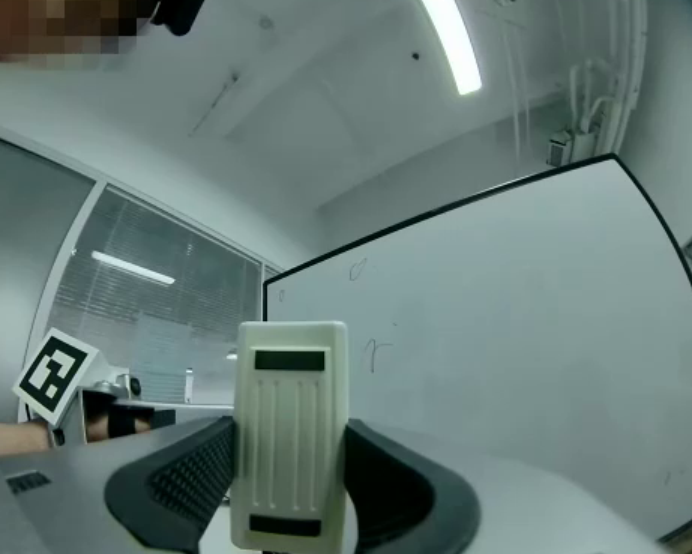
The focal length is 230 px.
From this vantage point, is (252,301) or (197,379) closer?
(197,379)

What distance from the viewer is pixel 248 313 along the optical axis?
5.012 feet

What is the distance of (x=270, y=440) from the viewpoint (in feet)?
0.254

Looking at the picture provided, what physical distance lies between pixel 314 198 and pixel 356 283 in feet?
8.727

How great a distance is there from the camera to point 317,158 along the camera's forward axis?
2531 mm

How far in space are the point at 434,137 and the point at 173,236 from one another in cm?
286.1

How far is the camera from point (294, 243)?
238.3 centimetres

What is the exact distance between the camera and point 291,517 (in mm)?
63

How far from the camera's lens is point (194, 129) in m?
1.560

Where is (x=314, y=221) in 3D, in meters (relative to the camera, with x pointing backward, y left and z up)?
(-2.968, 0.397, 0.734)

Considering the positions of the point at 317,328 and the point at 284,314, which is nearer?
the point at 317,328

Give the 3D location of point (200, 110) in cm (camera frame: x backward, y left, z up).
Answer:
(-156.4, 118.4, 154.8)

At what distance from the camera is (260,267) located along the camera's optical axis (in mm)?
1798

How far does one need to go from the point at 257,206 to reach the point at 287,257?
1.884 ft

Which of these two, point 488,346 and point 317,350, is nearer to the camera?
point 317,350

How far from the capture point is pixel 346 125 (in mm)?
2265

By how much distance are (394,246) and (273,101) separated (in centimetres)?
213.9

